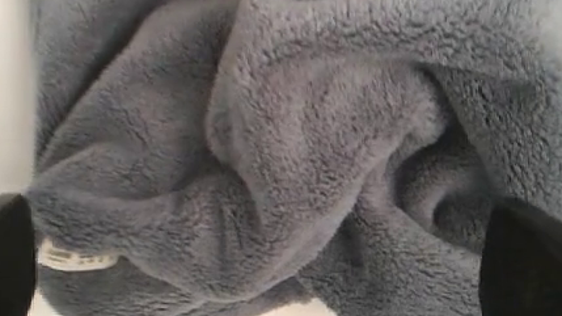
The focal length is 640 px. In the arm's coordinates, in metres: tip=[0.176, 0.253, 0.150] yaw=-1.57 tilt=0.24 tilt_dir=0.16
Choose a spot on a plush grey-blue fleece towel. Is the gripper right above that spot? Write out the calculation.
Plush grey-blue fleece towel: at (332, 29)
Where the gripper would land: (260, 180)
Error right in the picture ≈ 0.019 m
Error up in the picture ≈ 0.046 m
Picture right, in the arm's axes = (cos(yaw), sin(yaw)) = (cos(-1.57), sin(-1.57)) = (0.001, -1.000)
Picture up, in the arm's axes = (-sin(yaw), cos(yaw)) = (1.000, 0.001)
Move = error right × picture right + error up × picture up = 0.019 × (0.001, -1.000) + 0.046 × (1.000, 0.001) = (0.046, -0.019) m
Target = tip + move = (0.176, 0.253) + (0.046, -0.019) = (0.222, 0.234) m
Distance to move = √(0.046² + (-0.019)²) = 0.050 m
Lined up (within 0.02 m)? 0.050 ≥ 0.02, so no
